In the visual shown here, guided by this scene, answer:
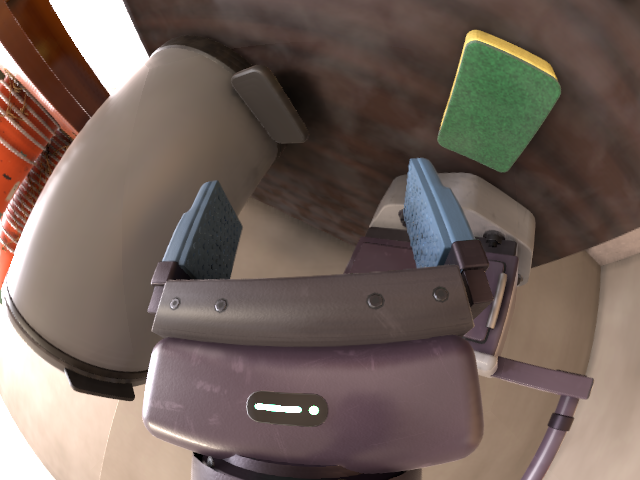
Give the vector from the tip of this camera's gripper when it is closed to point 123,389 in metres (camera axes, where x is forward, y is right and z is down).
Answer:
(0.032, -0.188, 0.168)

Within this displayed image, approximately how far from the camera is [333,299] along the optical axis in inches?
2.54

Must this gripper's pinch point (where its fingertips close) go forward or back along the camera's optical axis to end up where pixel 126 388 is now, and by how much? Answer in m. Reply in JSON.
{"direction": "forward", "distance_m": 0.037}

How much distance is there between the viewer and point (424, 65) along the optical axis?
0.482 ft

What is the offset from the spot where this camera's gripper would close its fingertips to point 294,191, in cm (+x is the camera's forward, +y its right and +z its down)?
(34.5, -4.6, -6.9)

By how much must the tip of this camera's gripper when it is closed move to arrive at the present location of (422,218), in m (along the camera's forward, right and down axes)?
(-0.030, 0.045, 0.014)

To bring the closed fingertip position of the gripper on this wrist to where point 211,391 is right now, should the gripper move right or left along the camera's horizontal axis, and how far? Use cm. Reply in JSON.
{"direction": "left", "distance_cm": 2.5}

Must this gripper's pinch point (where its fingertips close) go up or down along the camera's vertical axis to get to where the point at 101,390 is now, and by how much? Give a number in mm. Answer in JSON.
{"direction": "down", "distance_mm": 158}

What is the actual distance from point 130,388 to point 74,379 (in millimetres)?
64

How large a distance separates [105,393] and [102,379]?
1.9cm

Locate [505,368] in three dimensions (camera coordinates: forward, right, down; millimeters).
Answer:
(198, 203, 141)

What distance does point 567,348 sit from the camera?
0.529m

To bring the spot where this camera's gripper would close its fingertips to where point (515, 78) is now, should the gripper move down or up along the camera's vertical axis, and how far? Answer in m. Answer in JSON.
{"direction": "up", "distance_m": 0.070}

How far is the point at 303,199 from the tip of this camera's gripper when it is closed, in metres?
0.365

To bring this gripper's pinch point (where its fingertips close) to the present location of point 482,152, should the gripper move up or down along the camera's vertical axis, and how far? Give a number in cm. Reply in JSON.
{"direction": "up", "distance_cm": 4.3}

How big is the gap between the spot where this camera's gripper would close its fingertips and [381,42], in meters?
0.135

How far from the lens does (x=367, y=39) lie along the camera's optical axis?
0.485ft

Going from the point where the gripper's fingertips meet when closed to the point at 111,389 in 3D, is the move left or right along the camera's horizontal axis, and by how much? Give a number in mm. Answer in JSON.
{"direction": "left", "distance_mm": 191}

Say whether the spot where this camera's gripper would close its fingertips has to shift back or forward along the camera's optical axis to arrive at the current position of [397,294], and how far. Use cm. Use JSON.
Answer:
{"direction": "back", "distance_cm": 6.7}
